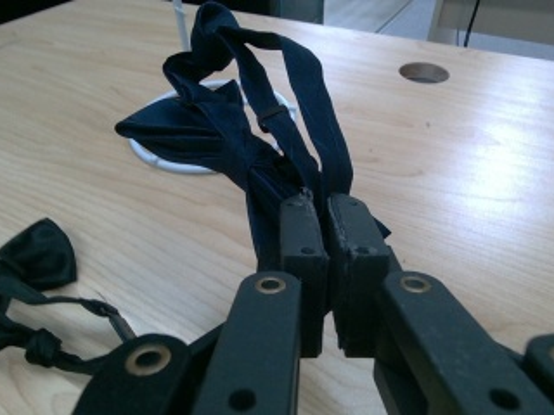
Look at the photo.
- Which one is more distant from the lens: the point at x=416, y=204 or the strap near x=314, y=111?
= point at x=416, y=204
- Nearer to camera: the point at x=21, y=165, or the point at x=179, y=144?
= point at x=179, y=144
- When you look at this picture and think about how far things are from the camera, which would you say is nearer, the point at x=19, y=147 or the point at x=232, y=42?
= point at x=232, y=42
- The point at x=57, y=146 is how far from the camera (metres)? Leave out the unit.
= 0.304
